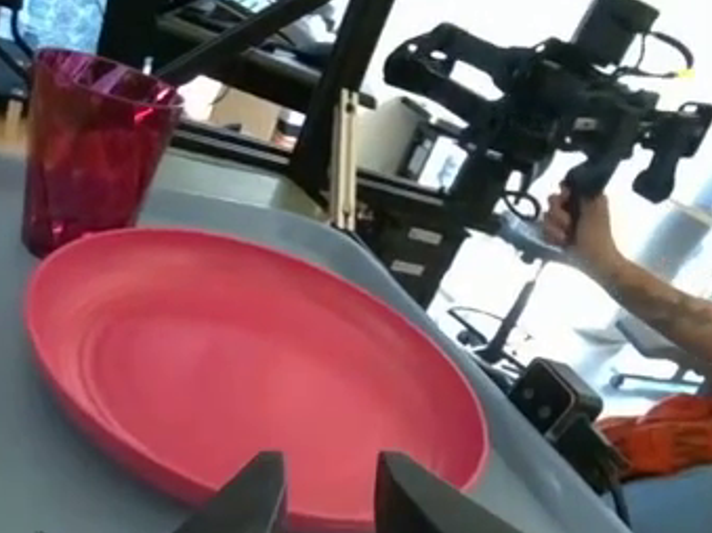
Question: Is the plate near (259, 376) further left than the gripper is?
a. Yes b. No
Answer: a

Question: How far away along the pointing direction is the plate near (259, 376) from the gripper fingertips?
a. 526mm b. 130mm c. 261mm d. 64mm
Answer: c

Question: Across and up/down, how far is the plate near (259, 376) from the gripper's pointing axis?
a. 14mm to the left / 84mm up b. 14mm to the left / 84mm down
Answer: b

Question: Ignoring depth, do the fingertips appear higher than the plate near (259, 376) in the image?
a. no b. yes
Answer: a

